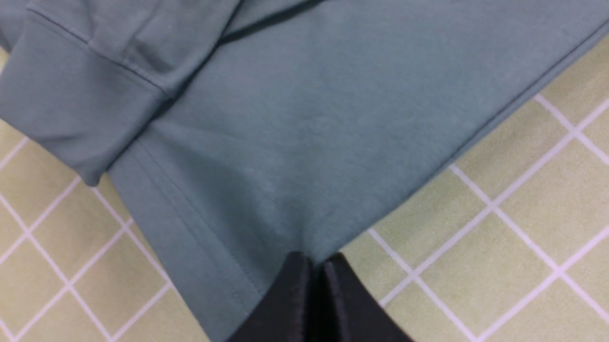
- the depth at point (x=580, y=245)?
- 0.19 meters
- Say whether point (x=346, y=42) is located less than 0.4 meters from the camera that shot this. (yes/no)
- Yes
- By how much does the camera's distance to point (x=152, y=327) exceed its distance to point (x=303, y=37)?
- 0.04 meters
